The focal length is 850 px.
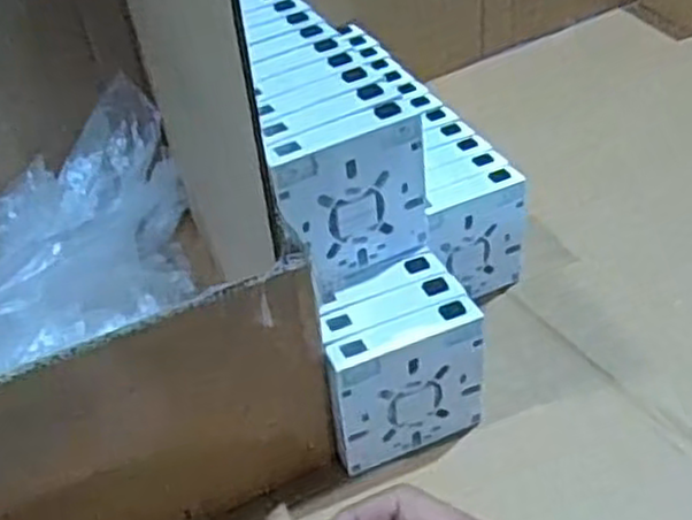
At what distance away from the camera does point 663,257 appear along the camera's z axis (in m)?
0.604

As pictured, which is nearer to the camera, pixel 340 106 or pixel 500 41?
pixel 340 106

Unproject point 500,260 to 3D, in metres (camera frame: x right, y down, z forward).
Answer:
(0.105, 0.000, 0.575)

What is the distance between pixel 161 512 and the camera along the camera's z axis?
1.450ft

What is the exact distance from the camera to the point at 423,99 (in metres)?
0.624

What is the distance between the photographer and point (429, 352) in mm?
452

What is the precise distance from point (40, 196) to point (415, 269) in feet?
0.929

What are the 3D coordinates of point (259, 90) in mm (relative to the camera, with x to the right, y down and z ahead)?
(-48, -94, 474)

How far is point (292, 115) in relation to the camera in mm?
454

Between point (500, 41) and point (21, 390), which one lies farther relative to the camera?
point (500, 41)

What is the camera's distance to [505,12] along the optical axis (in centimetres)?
81.4

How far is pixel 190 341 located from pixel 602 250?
1.120 ft

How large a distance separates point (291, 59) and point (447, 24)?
0.322 meters

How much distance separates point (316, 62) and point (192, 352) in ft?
0.644

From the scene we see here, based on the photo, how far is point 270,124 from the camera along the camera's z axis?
0.448 m

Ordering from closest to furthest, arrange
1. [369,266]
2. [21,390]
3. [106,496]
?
[21,390]
[106,496]
[369,266]

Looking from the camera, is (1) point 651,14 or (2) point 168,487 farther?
(1) point 651,14

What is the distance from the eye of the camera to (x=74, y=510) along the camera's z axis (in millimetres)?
414

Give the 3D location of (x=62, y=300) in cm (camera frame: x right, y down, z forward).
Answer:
(-16.1, 2.3, 48.6)

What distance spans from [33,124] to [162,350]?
29.8cm

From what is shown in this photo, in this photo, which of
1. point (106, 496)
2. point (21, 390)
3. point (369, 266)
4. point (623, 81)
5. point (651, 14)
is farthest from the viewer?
point (651, 14)

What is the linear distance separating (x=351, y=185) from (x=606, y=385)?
20.3 cm

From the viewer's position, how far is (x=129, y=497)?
1.401 feet
